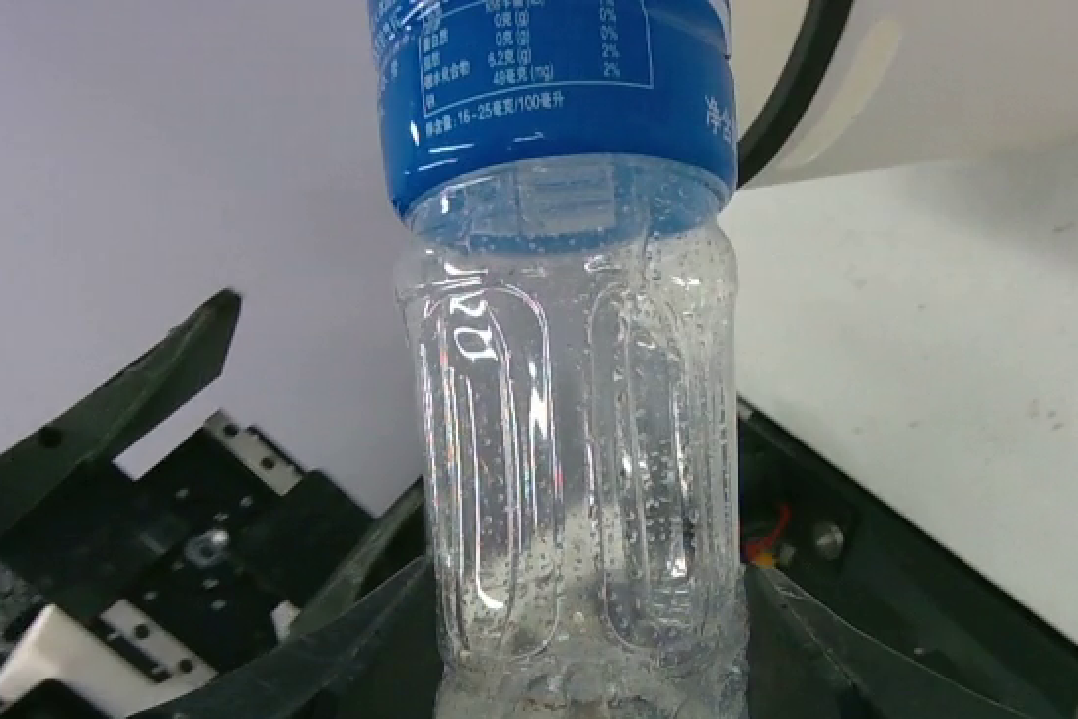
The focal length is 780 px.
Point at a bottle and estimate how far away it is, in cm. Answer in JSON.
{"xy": [563, 182], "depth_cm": 11.6}
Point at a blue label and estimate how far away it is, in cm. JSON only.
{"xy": [488, 83], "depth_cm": 11.4}
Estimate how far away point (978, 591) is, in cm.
51.3
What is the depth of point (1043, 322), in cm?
43.4
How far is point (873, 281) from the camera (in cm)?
52.9
